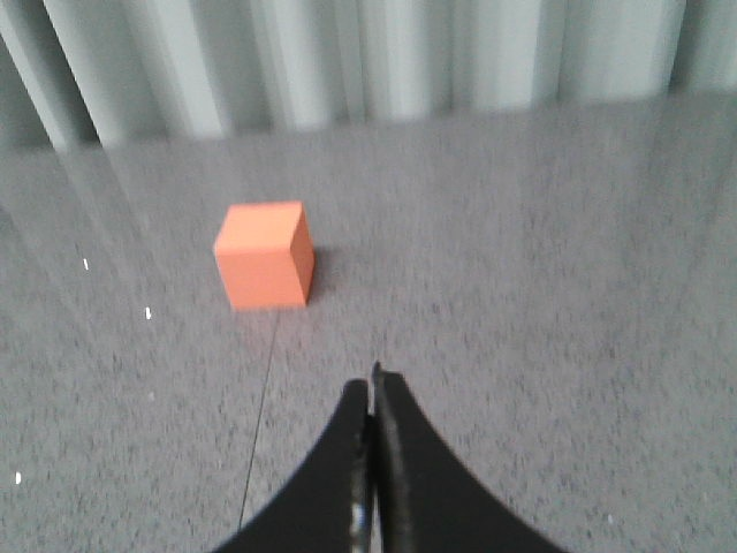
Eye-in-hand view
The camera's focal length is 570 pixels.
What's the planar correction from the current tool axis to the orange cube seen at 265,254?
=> left 8.0 cm, down 7.1 cm
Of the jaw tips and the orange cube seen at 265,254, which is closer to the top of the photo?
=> the orange cube seen at 265,254
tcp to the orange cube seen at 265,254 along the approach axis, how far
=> 30.0 cm
